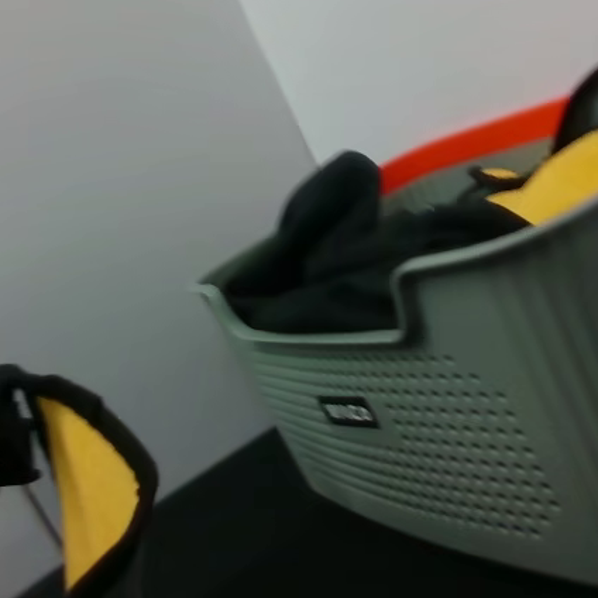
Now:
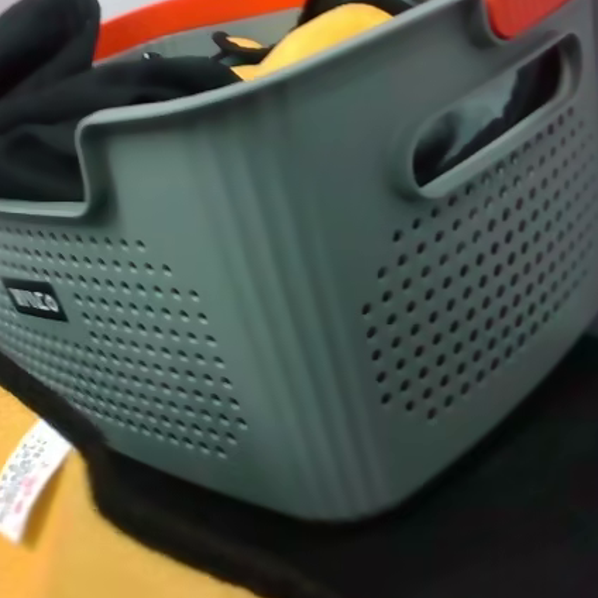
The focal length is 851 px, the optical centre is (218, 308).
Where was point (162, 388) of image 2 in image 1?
[474, 479]
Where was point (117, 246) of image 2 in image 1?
[427, 361]
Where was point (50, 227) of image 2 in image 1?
[364, 352]
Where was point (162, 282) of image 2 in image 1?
[471, 388]
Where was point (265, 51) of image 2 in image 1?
[522, 179]
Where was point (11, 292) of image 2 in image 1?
[326, 408]
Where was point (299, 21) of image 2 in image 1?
[552, 150]
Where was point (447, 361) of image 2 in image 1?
out of view
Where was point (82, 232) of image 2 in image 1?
[394, 353]
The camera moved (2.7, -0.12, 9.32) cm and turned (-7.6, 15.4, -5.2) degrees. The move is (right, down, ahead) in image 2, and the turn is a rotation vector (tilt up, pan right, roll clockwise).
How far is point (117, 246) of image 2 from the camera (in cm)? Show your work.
Same point in image 1: (427, 361)
Lens distortion: small
With the camera's turn undone = (427, 361) rotated by (7.6, -15.4, 5.2) degrees = (194, 255)
Shift in x = 194 - 117 = 77 px
Pixels from centre = 194 - 218 = -24 px
Depth = (focal length * move right - pixels from centre * move ahead) / shift = (851 * 2.7 - (-24) * 9.32) / 77 = (2297.7 - (-223.68)) / 77 = 2521.38 / 77 = 32.7 cm
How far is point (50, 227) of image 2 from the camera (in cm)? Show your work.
Same point in image 1: (364, 352)
Lens distortion: small
With the camera's turn undone = (364, 352) rotated by (7.6, -15.4, 5.2) degrees = (134, 241)
Shift in x = 134 - 50 = 84 px
Pixels from centre = 134 - 218 = -84 px
Depth = (focal length * move right - pixels from centre * move ahead) / shift = (851 * 2.7 - (-84) * 9.32) / 84 = (2297.7 - (-782.88)) / 84 = 3080.58 / 84 = 36.7 cm
